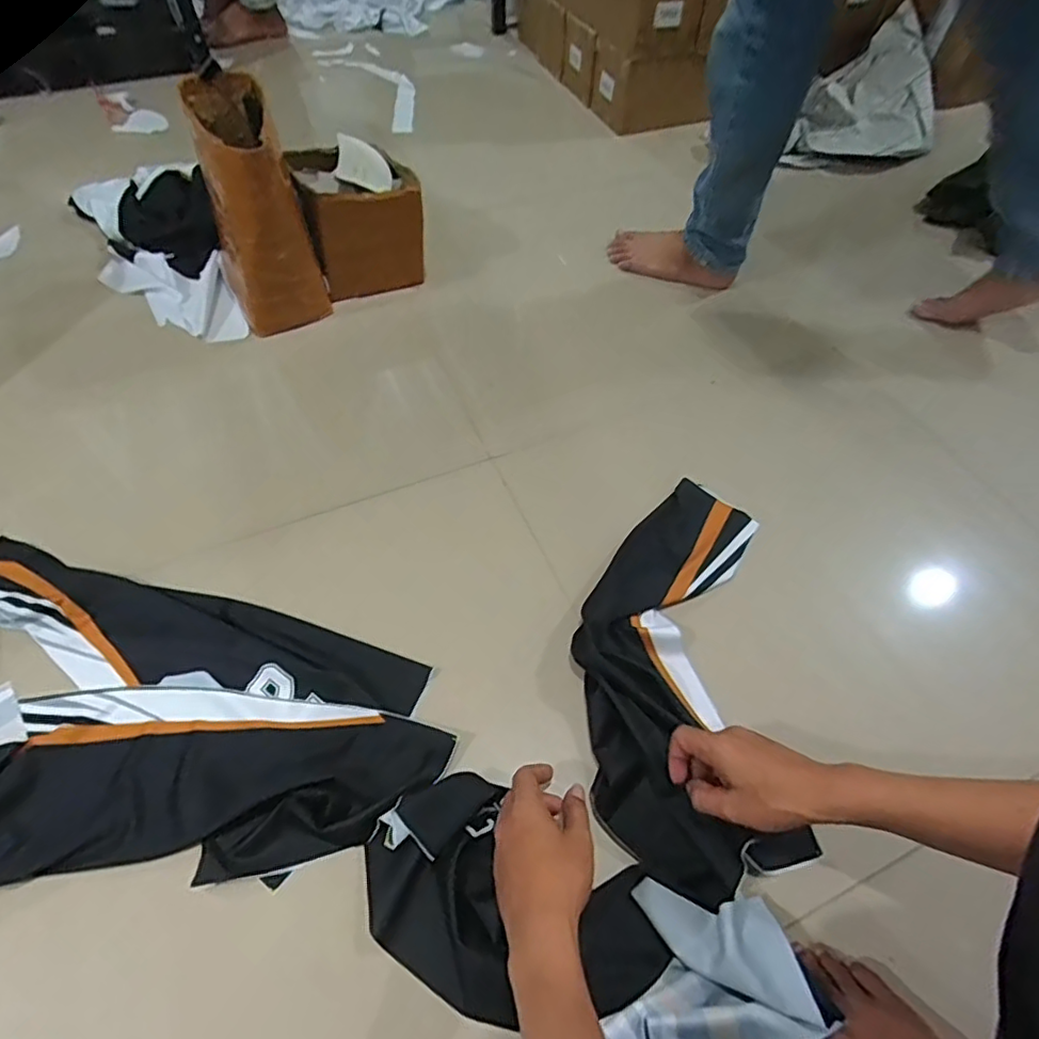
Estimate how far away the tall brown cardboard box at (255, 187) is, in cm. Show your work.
Opposite edges: (196, 73), (281, 333)
Actual size ≈ 40.8 cm
Size in pixels = √((281 - 196)² + (333 - 73)²) = 274 px
Focal length ≈ 610 px
Distance = focal length · actual size / size in pixels = 610 · 40.8 / 274 = 90.8 cm
